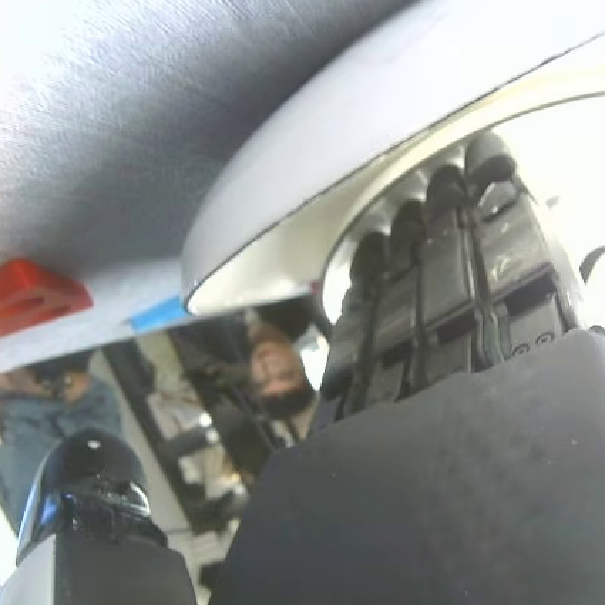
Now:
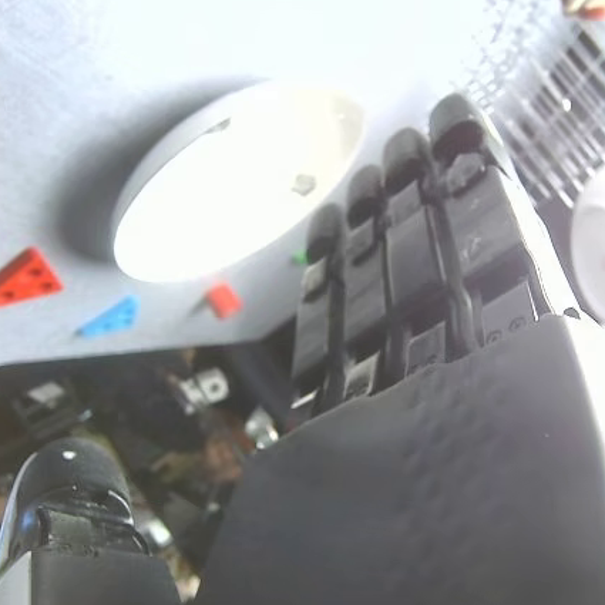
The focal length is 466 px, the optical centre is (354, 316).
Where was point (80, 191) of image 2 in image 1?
[113, 165]
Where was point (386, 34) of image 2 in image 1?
out of view
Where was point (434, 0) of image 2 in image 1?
out of view
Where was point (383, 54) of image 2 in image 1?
out of view
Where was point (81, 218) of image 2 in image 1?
[122, 208]
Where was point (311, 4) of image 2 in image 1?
out of view
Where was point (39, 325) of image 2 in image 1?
[63, 329]
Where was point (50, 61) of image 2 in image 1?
out of view
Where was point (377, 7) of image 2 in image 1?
out of view
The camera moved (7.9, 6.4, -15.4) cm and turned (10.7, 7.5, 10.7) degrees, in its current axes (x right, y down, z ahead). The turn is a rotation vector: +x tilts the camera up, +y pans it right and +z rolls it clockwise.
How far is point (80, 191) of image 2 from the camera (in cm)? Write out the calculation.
Same point in image 1: (113, 165)
Lens distortion: small
Corrected for the turn = (113, 165) rotated by (-10.7, -7.5, -10.7) degrees = (22, 302)
Parallax in y = 302 − 191 = 111 px
Pixels from centre = 302 − 316 = -14 px
Depth = (focal length × move down − pixels from centre × move ahead) / parallax = (466 × 6.4 − (-14) × (-15.4)) / 111 = (2982.4 − 215.6) / 111 = 2766.8 / 111 = 24.9 cm
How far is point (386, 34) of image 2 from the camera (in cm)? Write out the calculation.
Same point in image 1: out of view, so can't triangulate
Depth by eye ≈ 30.1 cm
